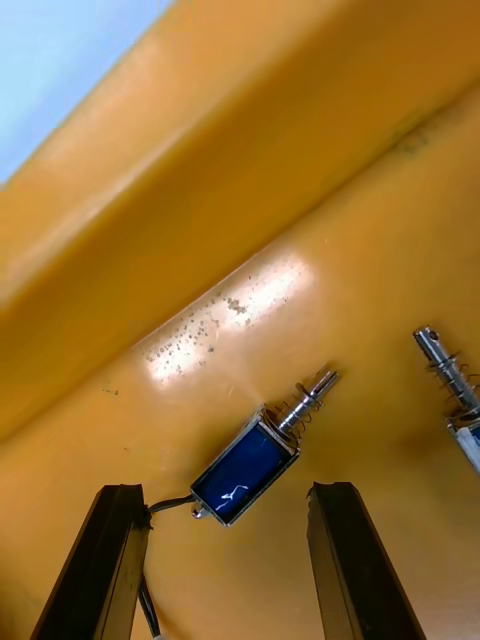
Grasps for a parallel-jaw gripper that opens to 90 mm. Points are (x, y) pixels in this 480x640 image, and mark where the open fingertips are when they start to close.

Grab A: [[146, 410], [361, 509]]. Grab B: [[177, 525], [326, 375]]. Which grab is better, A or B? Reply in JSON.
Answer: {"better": "B", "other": "blocked"}

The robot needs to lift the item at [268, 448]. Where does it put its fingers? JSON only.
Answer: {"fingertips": [[201, 415], [300, 509]]}

